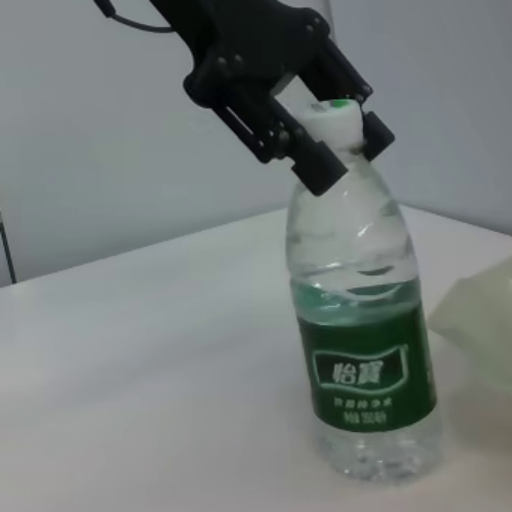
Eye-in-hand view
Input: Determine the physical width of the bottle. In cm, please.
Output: 6.0 cm
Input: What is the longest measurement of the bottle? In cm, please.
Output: 18.2 cm
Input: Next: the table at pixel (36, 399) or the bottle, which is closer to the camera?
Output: The bottle
